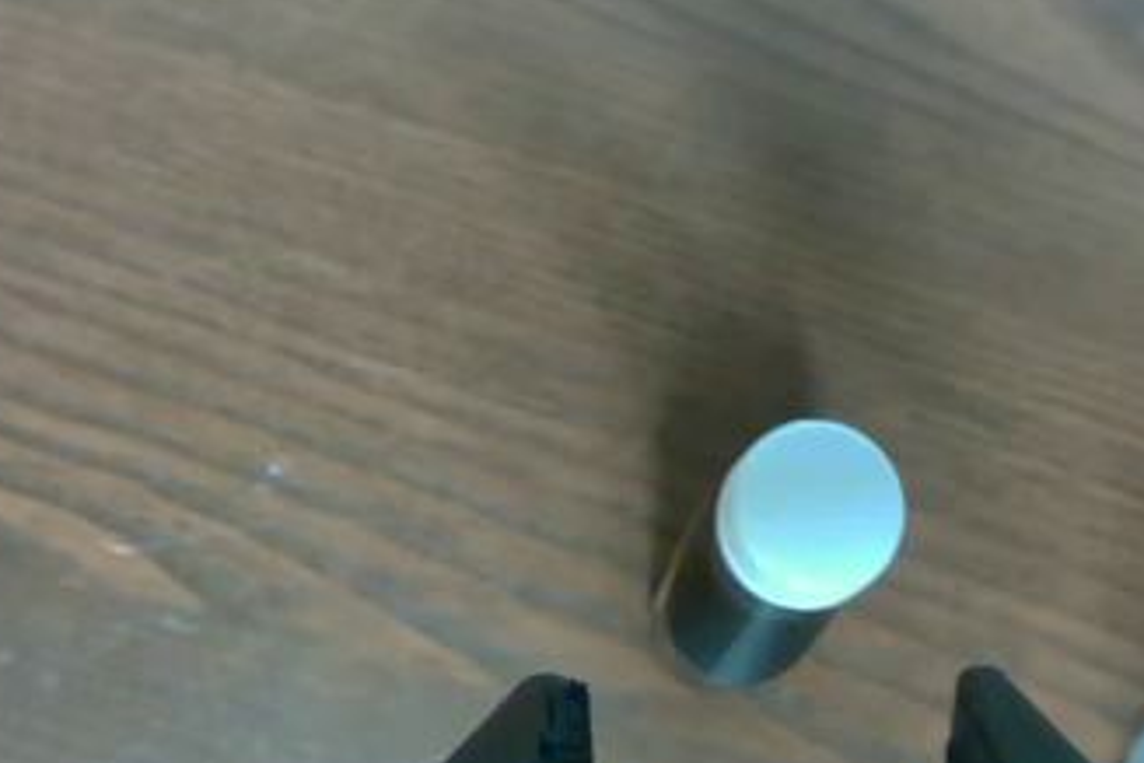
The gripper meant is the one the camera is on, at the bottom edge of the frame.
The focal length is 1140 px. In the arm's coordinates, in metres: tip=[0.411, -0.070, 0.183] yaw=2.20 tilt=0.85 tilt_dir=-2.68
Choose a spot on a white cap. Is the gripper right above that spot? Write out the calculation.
White cap: at (813, 488)
Going straight down, the gripper lands at: (585, 759)
Gap right in the image ≈ 0.029 m
Gap up in the image ≈ 0.041 m
Image right, in the arm's axes = (cos(yaw), sin(yaw)) = (cos(2.20), sin(2.20)) = (-0.589, 0.808)
Image up, in the arm's axes = (-sin(yaw), cos(yaw)) = (-0.808, -0.589)
Move = gap right × image right + gap up × image up = 0.029 × (-0.589, 0.808) + 0.041 × (-0.808, -0.589) = (-0.050, -0.001) m
New position = tip + move = (0.411, -0.070) + (-0.050, -0.001) = (0.361, -0.071) m
Length of the move = √((-0.050)² + (-0.001)²) = 0.050 m
Lined up (within 0.02 m)? 0.050 ≥ 0.02, so no
